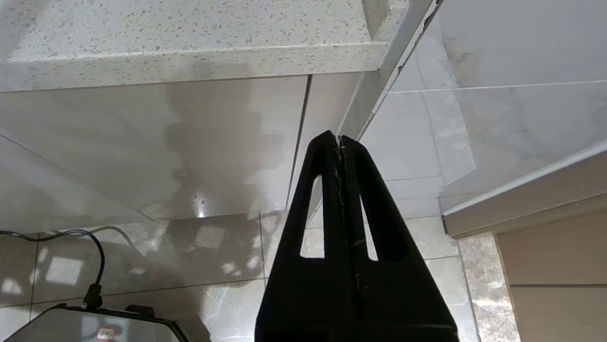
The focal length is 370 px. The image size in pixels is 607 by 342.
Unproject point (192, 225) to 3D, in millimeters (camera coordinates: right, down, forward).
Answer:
(-357, 174, 1203)

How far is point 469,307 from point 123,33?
1165 millimetres

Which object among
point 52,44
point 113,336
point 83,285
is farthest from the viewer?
point 83,285

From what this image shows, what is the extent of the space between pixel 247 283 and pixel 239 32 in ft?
3.394

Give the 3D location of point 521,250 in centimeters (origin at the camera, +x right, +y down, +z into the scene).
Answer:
(63.5, 23.1, 108.5)

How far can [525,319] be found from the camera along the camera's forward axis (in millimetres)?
1118

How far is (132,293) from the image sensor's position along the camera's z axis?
1156mm

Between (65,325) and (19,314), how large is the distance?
16.89 inches

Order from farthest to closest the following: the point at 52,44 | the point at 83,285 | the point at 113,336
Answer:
1. the point at 83,285
2. the point at 113,336
3. the point at 52,44

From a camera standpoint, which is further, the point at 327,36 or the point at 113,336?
the point at 113,336

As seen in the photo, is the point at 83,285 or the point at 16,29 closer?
the point at 16,29

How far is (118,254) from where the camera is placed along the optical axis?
3.837ft

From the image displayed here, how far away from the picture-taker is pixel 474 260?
3.768 feet

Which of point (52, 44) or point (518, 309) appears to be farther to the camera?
point (518, 309)

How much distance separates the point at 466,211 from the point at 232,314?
2.509 feet

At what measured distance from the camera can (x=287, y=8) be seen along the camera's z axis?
0.288 m

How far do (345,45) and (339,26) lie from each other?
0.016 metres

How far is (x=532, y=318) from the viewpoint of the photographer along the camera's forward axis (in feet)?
3.576

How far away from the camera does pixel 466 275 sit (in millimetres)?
1135

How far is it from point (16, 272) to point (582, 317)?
159.2 cm

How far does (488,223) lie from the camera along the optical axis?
3.155 ft

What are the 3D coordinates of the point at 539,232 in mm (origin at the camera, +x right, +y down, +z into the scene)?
(638, 166, 1006)

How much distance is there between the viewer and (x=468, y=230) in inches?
41.54
